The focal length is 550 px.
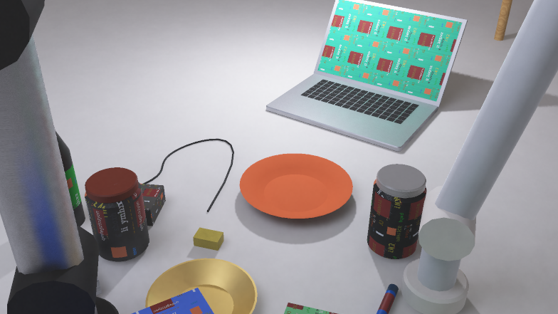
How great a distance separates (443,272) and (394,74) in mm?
711

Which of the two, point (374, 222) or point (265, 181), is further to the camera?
point (265, 181)

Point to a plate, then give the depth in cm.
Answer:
[296, 186], 104.9 cm

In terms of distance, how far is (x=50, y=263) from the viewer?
616 millimetres

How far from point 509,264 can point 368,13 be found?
0.769 m

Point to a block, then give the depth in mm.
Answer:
(208,238), 899 mm

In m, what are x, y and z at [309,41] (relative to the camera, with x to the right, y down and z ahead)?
(0.096, -0.356, 1.706)

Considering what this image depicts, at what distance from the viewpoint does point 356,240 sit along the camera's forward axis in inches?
36.42

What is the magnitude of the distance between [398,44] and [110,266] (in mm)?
875

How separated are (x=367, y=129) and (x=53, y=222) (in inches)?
30.50

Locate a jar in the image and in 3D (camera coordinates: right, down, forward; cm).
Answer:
(396,211), at (17.7, 8.1, 82.9)

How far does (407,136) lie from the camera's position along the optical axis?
119.5 cm

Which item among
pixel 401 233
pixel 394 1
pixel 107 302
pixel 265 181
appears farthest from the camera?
pixel 394 1

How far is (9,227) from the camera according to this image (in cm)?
59.0

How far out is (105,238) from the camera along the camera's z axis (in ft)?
2.782

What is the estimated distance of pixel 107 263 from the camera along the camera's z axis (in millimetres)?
876

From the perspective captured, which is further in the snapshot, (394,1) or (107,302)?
(394,1)

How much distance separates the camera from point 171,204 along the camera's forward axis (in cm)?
100.5

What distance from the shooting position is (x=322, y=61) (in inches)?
57.64

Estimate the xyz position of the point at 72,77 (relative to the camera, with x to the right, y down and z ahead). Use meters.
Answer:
(-0.546, -0.210, 1.469)
